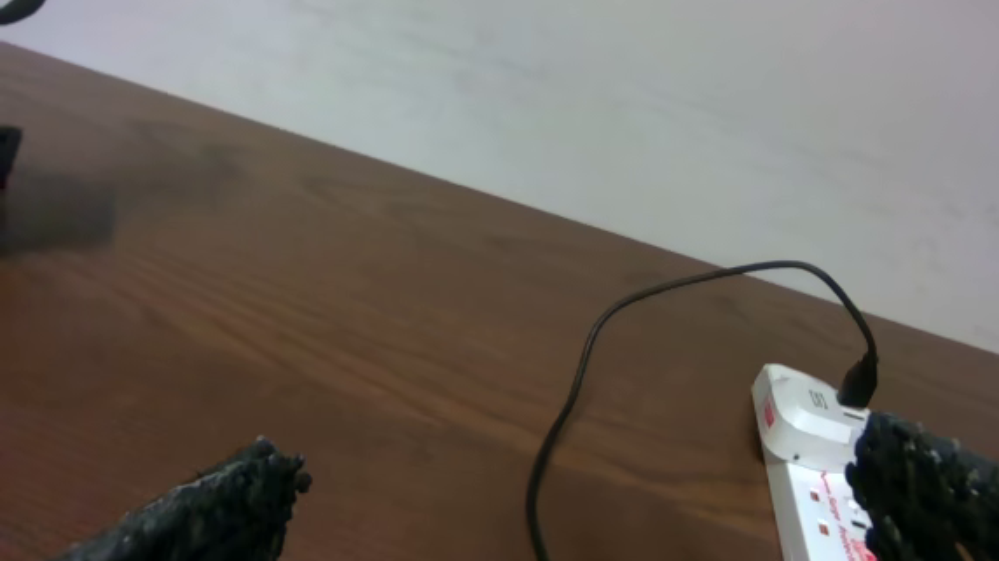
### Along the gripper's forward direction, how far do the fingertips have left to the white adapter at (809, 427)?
About 18.2 cm

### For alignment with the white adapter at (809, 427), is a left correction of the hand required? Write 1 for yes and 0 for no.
0

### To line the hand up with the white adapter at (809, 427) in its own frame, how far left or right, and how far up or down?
Right 14.2 cm; down 13.9 cm

